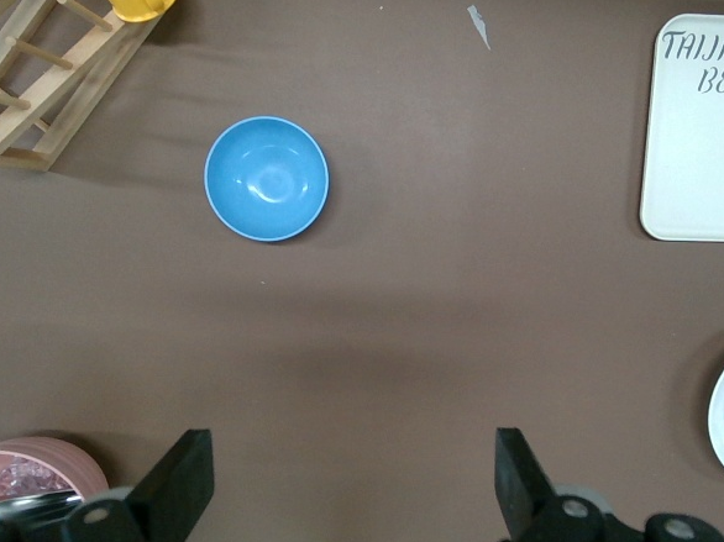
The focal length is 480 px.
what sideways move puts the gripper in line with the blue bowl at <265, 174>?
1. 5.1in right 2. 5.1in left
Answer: 2. 5.1in left
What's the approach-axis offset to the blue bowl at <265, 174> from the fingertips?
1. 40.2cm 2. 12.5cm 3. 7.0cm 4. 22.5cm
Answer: 1. 40.2cm
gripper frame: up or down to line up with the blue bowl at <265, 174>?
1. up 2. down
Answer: 1. up
